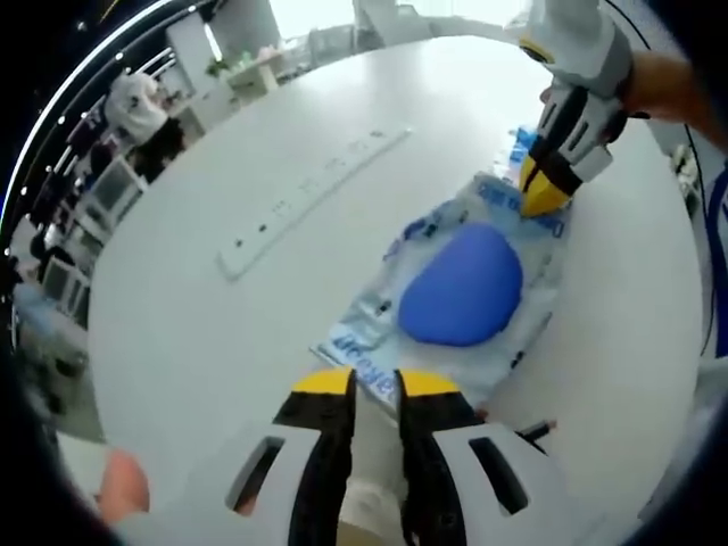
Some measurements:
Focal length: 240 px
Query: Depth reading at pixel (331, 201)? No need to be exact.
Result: 24 cm
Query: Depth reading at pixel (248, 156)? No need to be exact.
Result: 34 cm
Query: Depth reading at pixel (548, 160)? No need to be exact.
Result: 13 cm
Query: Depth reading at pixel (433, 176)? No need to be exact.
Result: 24 cm
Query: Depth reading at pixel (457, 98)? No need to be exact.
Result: 34 cm
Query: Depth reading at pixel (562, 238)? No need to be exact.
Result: 16 cm
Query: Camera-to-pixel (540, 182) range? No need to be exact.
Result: 14 cm
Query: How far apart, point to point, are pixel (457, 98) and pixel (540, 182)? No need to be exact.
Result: 32 cm
